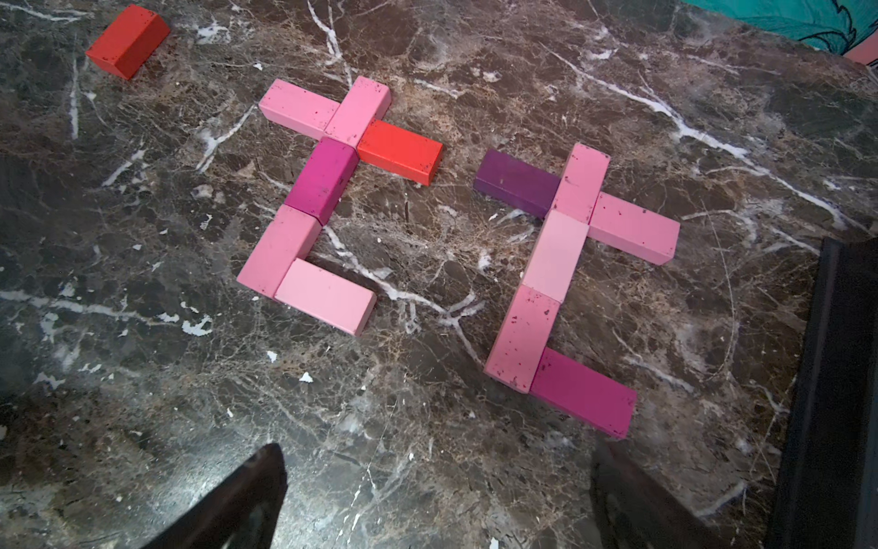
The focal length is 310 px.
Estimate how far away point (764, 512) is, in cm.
18.6
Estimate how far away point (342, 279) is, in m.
0.208
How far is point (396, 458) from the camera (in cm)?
19.2
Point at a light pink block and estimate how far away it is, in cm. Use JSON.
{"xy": [629, 227], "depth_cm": 22.1}
